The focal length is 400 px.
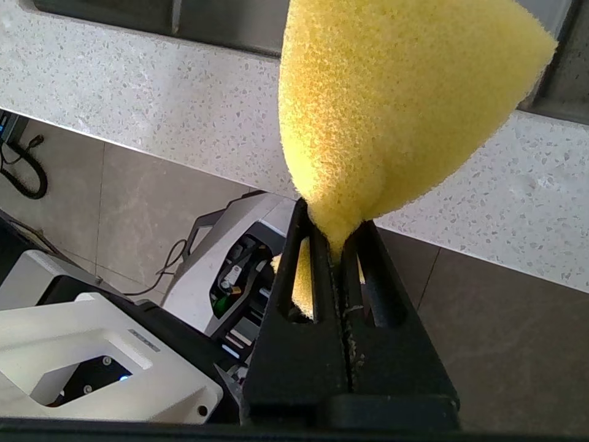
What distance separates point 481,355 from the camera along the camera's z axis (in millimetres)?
1164

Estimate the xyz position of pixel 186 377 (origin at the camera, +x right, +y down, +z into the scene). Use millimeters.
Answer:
(-115, 165, 414)

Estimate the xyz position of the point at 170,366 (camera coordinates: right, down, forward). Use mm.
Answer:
(-131, 154, 414)

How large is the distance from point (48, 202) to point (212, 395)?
5.211ft

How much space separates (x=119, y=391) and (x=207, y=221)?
2.883 ft

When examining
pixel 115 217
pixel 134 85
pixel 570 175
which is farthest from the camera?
pixel 115 217

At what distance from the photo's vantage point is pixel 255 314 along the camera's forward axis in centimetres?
106.7

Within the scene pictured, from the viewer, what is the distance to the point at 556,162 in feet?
0.843

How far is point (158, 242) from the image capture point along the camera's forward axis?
4.987ft

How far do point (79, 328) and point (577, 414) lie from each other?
1.318 m

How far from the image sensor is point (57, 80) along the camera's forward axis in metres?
0.376

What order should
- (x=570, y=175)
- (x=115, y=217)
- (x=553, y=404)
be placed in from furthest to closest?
(x=115, y=217) → (x=553, y=404) → (x=570, y=175)

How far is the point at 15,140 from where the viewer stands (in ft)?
5.208

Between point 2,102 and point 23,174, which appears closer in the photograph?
point 2,102

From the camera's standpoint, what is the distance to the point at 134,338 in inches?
16.62

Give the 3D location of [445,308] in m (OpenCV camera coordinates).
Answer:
(0.450, 0.260, 1.176)

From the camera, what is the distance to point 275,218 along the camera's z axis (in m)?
1.088

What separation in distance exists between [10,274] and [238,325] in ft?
2.147

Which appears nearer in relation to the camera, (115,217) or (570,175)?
(570,175)

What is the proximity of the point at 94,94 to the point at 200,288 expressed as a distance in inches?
34.64

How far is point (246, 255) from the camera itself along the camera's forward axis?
3.690ft

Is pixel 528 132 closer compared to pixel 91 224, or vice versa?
pixel 528 132

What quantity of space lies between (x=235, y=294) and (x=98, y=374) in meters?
0.712
